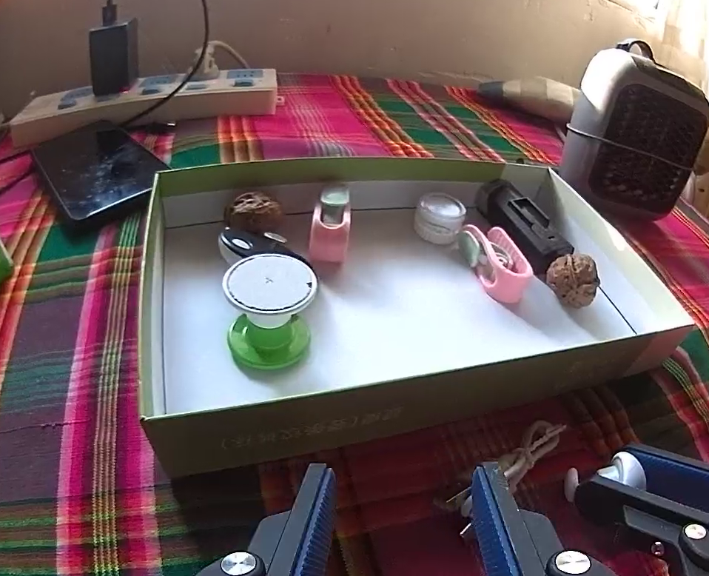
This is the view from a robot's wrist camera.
estimated depth of the point at (203, 560) ... 11.6 centimetres
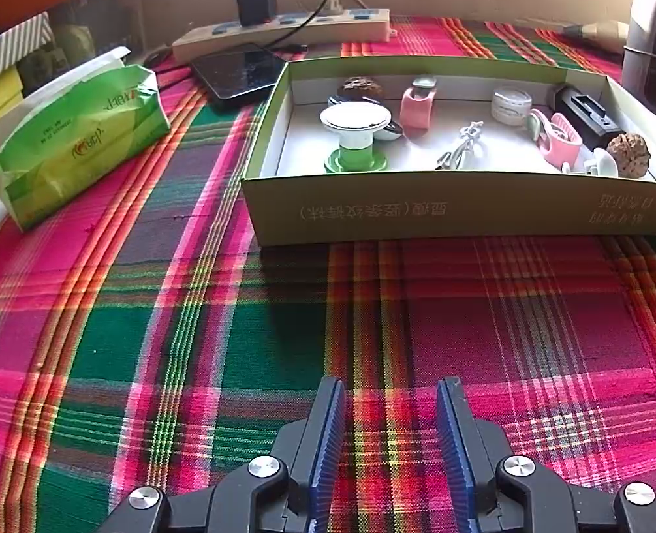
estimated depth of the point at (538, 299) ... 14.3 centimetres
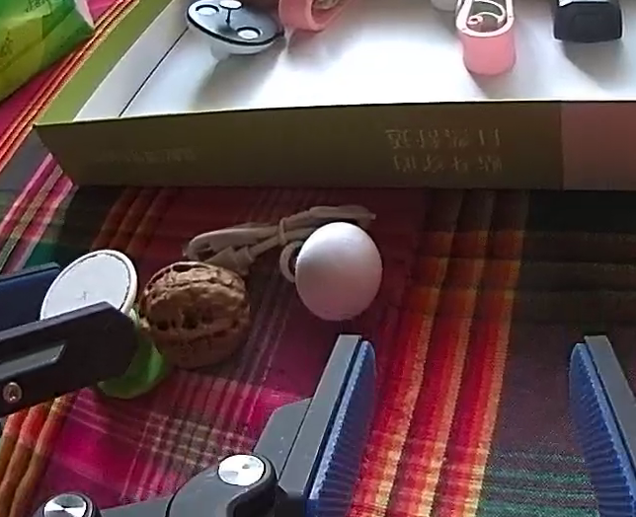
estimated depth of the point at (373, 504) ... 13.5 centimetres
